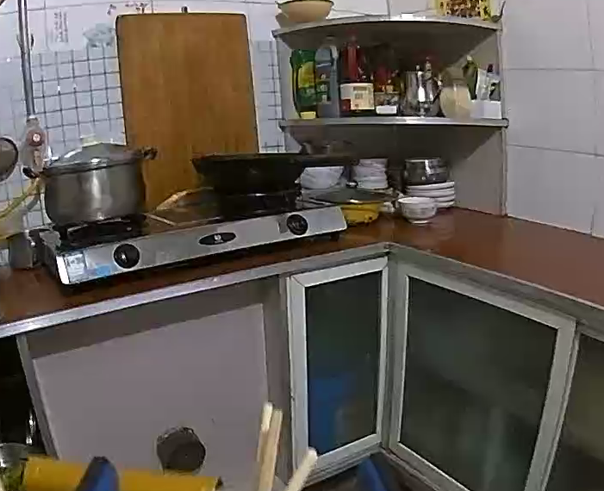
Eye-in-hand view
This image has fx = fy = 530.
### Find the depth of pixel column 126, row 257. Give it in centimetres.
104.4cm

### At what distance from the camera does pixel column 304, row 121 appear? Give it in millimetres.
1712mm

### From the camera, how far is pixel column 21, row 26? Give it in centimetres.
125.0cm

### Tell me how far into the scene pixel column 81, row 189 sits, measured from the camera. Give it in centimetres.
109.1cm

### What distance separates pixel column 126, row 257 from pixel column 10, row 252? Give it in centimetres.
50.9cm

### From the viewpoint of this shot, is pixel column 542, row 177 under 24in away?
no

